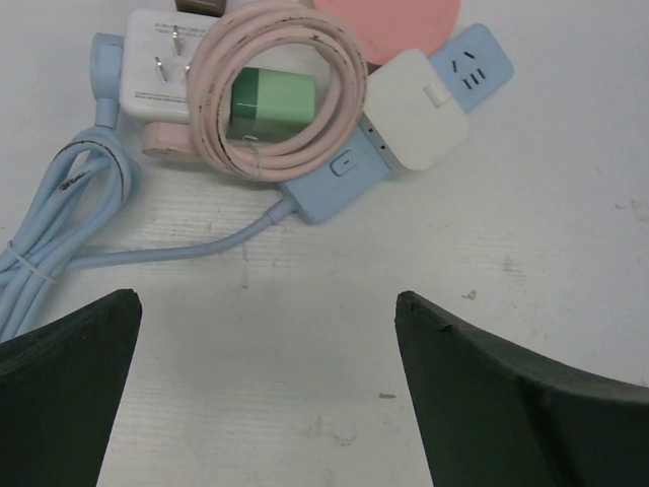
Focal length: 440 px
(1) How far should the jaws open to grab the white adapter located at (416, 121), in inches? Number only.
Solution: 2.2
